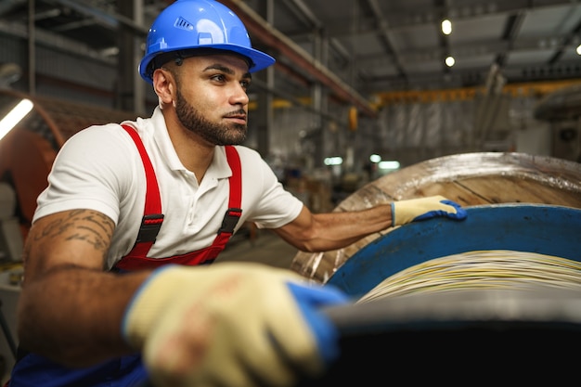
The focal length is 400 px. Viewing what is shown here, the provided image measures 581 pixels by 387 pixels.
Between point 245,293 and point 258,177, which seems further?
point 258,177

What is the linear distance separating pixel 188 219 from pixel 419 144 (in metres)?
12.6

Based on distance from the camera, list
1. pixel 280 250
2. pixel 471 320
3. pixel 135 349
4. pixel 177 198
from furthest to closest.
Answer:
pixel 280 250, pixel 177 198, pixel 135 349, pixel 471 320

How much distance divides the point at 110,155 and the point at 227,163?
1.69 ft

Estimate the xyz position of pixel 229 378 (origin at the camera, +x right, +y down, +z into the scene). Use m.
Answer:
(-0.07, 0.22, 0.47)

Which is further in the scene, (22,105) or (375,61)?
(375,61)

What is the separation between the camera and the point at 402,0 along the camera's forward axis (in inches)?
318

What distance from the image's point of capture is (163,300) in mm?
548

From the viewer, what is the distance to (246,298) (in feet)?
1.57

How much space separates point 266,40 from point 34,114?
298cm

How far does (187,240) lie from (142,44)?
3.54m

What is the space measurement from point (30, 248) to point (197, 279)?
0.64 metres

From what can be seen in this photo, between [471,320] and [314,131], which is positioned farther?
[314,131]

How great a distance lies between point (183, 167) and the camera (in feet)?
4.63

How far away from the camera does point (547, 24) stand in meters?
9.19

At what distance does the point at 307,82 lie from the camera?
9750mm

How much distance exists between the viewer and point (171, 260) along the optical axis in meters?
1.42

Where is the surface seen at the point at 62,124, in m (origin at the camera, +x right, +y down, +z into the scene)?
(-1.57, -0.47, 2.78)

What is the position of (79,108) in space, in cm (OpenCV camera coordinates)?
(-171, -69, 326)

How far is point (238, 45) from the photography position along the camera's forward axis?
4.92 feet

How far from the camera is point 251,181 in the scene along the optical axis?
64.7 inches

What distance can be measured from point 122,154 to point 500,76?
6.51 meters

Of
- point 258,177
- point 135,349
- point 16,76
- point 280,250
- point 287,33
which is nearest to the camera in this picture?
point 135,349
